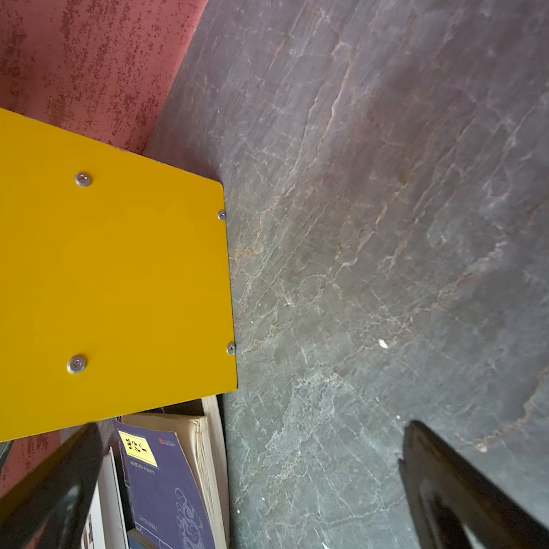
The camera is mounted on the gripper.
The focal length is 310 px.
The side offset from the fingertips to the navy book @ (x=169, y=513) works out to 7.8 cm left.
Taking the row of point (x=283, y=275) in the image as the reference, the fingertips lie below it.
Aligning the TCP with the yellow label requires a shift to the left.
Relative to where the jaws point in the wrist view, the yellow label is 23.8 cm down.
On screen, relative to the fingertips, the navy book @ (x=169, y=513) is lower.
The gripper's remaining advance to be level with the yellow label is 16.0 cm.
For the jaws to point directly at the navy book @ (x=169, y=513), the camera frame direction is down.
